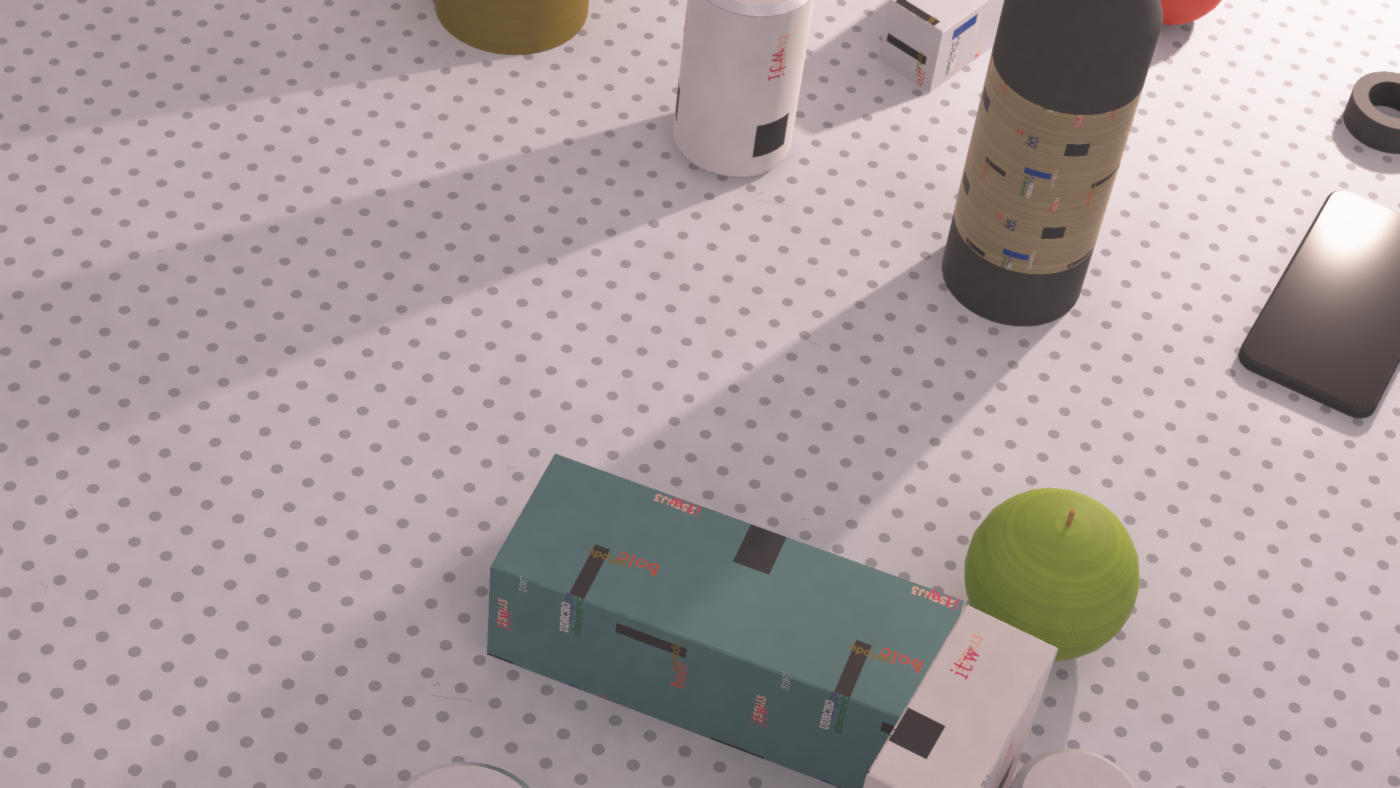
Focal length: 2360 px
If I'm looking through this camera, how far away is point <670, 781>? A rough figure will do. 104 cm.
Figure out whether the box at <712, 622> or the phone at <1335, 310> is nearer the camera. The box.
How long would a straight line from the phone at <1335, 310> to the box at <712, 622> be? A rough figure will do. 44 cm.
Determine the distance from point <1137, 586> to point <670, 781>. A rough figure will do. 23 cm.
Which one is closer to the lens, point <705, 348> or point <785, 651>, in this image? Point <785, 651>.
